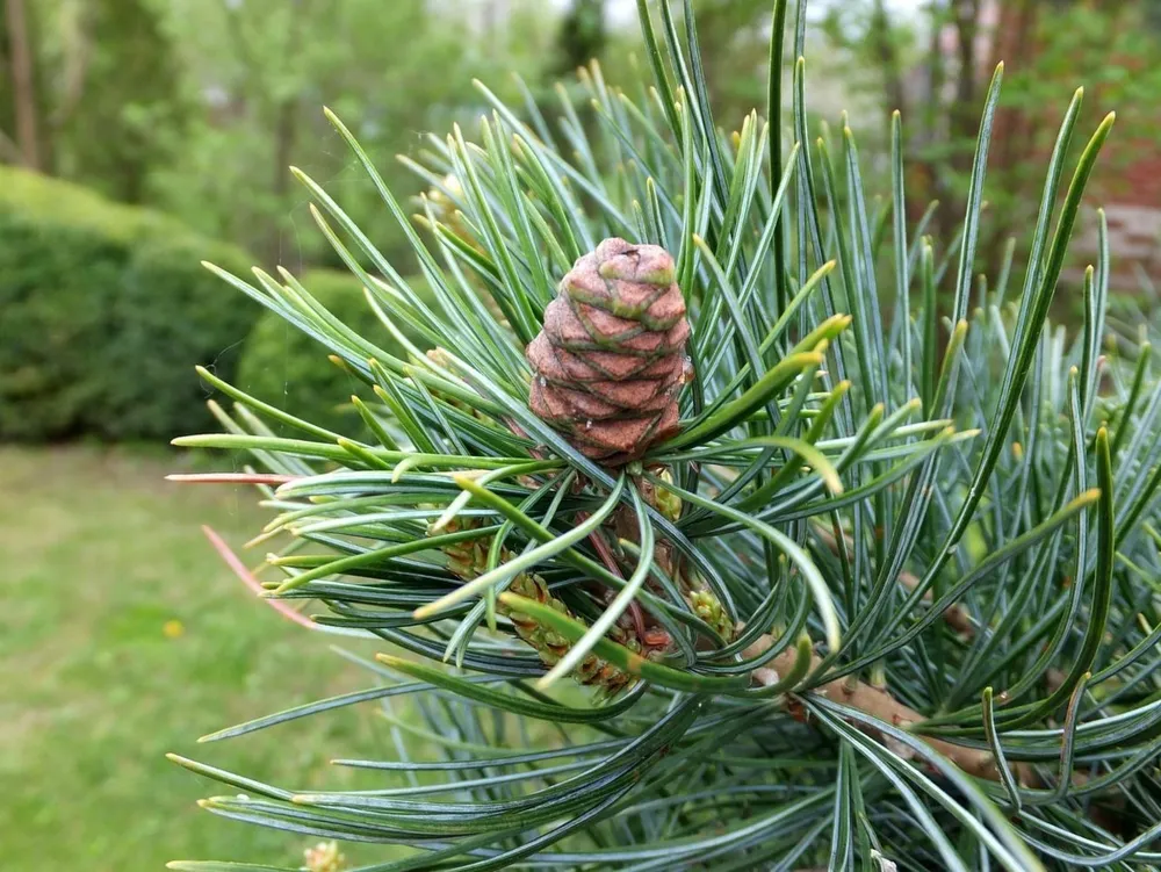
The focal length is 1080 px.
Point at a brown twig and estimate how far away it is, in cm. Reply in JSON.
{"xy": [886, 714], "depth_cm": 16.9}
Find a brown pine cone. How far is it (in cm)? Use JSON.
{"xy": [612, 352], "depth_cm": 13.4}
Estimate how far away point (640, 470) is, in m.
0.144
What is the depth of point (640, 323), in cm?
13.3
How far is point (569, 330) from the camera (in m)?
0.135
